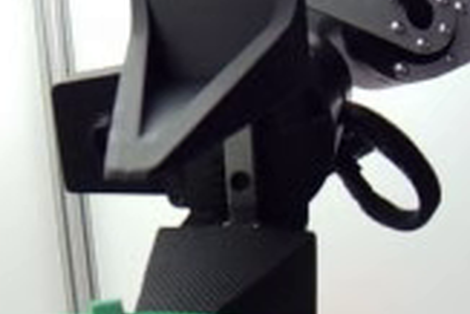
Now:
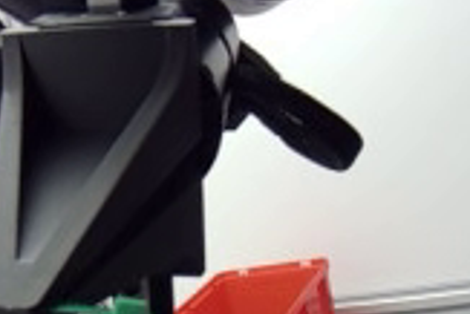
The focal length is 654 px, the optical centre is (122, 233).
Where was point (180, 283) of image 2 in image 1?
out of view
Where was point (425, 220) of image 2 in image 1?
out of view
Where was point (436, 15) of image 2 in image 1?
out of view
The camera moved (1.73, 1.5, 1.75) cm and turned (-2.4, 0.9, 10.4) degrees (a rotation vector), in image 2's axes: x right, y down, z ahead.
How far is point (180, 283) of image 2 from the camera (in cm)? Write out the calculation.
In image 1: out of view, so can't triangulate
Depth ≈ 93.7 cm
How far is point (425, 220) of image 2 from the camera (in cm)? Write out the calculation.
In image 1: out of view, so can't triangulate
Depth ≈ 73.9 cm
